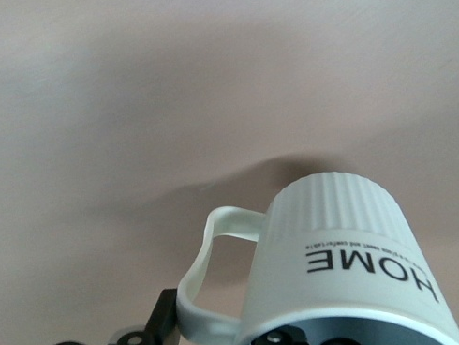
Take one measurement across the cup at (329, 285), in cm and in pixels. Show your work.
Physical size ~ 9.9 cm
Edge pixels: (179, 285), (436, 285)
Size in pixels = 436 - 179 = 257 px
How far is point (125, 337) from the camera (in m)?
0.118
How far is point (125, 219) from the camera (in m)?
0.262
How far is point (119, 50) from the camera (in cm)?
21.6
